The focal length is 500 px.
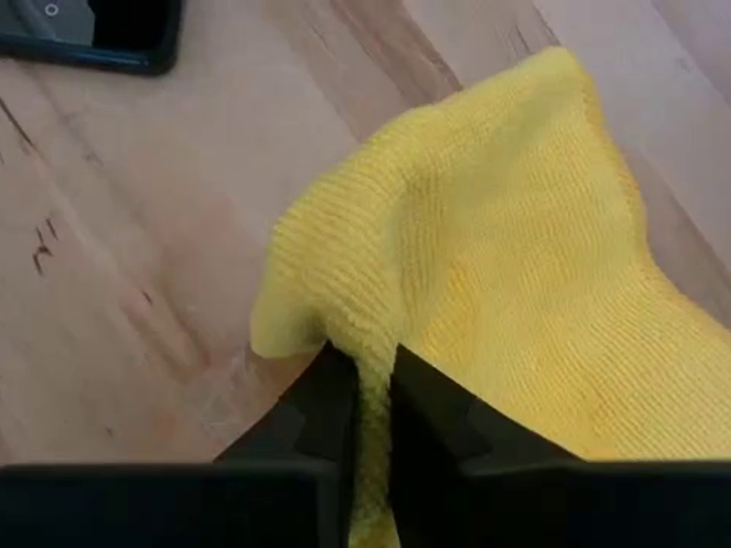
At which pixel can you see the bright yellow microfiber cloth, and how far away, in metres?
(523, 261), 0.155 metres

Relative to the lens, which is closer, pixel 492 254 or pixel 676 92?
pixel 492 254

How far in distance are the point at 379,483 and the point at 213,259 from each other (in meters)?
0.089

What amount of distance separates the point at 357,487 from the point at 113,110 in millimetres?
134

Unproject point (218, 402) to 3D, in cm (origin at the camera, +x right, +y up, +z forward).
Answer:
(-4.3, -3.8, 14.1)

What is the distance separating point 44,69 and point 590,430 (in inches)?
7.83

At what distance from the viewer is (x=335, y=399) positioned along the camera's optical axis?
0.237 feet

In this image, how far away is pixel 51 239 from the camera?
5.43 inches

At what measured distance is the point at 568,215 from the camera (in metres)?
0.159

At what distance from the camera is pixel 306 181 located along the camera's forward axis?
158mm

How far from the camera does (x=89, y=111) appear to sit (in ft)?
0.481

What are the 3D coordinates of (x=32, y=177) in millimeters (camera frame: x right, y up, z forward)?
(-101, 29, 140)

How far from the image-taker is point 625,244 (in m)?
0.164

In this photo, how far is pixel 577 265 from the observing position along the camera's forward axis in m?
0.159

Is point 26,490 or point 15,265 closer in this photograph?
point 26,490

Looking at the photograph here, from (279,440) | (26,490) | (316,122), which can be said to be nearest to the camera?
(26,490)

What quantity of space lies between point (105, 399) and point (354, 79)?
128mm

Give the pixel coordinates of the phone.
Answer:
(79,22)

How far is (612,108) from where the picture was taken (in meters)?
0.188
